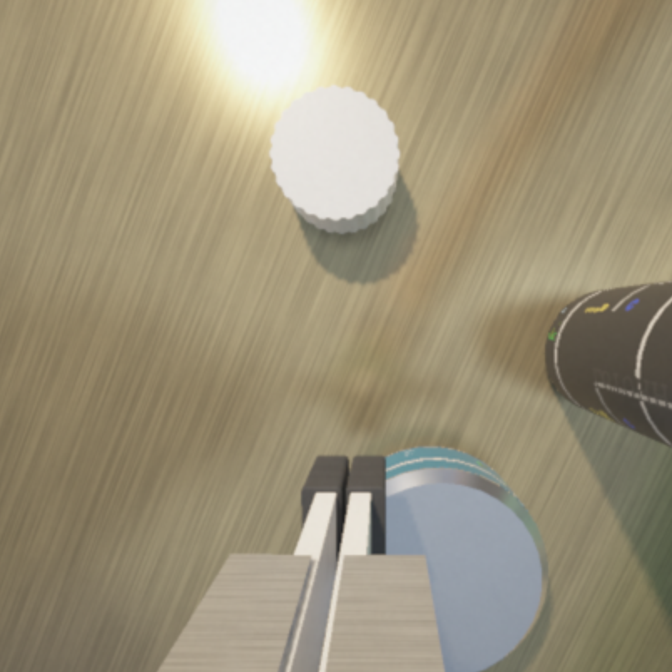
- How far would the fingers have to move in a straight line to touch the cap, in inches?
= 4.6
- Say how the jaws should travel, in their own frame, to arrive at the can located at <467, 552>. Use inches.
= right: 1.6; down: 1.3; forward: 0.7
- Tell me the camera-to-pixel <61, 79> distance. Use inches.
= 6.7
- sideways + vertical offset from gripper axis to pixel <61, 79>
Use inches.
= left: 4.8; up: 5.9
